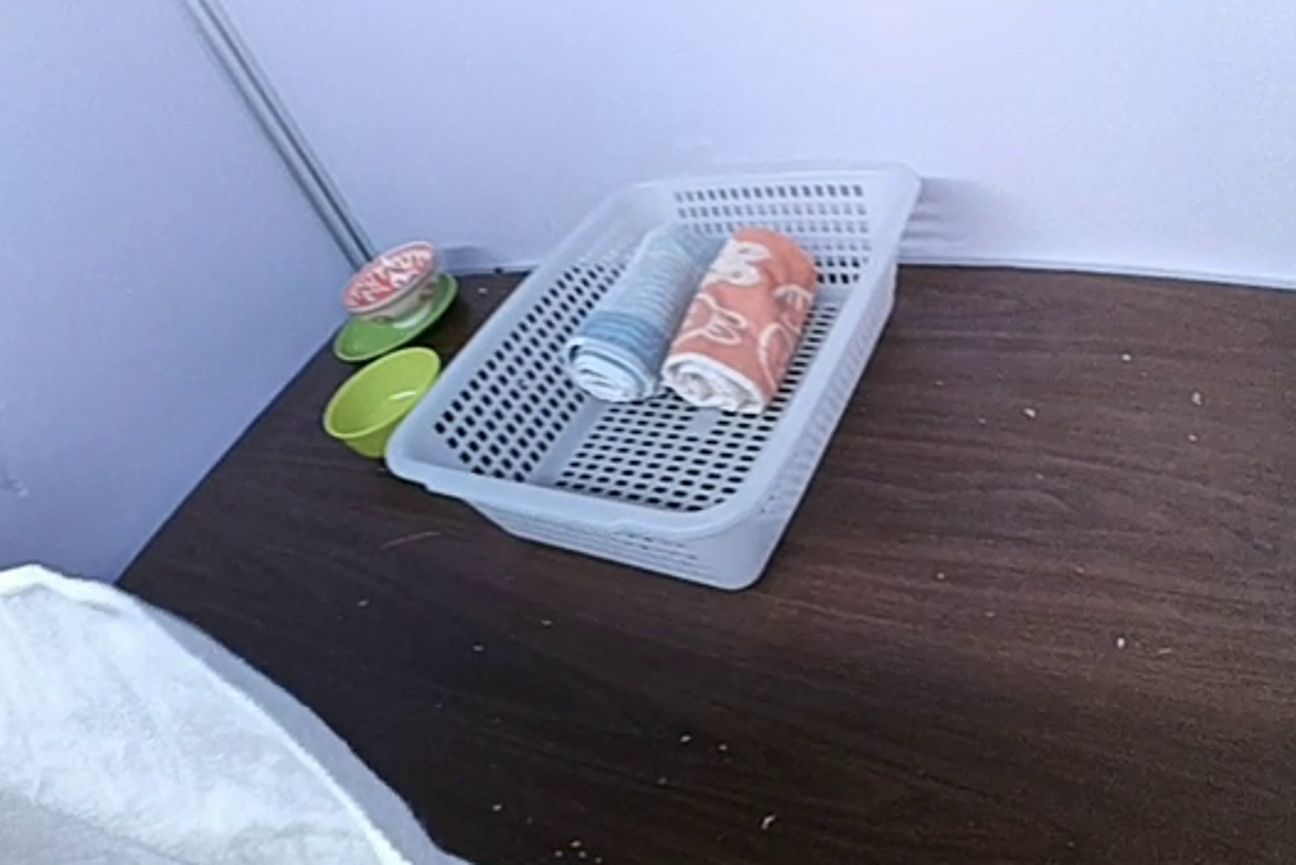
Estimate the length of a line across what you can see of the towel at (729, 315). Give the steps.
True span ≈ 7.6 cm
Edges: (693, 298), (793, 346)
Span in the image = sqrt((793 - 693)^2 + (346 - 298)^2) = 111 px
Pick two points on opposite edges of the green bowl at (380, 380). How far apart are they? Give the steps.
True span ≈ 10.4 cm
Edges: (346, 442), (412, 348)
Span in the image = sqrt((412 - 346)^2 + (442 - 348)^2) = 115 px
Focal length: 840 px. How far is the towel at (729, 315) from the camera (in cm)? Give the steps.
Depth = focal length * true span / span in the image = 840 * 7.6 / 111 = 57.5 cm
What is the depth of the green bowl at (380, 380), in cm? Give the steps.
Depth = focal length * true span / span in the image = 840 * 10.4 / 115 = 76.0 cm
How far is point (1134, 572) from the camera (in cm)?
35.0
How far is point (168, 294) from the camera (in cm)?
86.2
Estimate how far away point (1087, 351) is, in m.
0.457
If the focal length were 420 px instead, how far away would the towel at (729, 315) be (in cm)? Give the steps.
Depth = focal length * true span / span in the image = 420 * 7.6 / 111 = 28.8 cm
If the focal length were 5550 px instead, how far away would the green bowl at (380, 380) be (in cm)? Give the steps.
Depth = focal length * true span / span in the image = 5550 * 10.4 / 115 = 501.9 cm
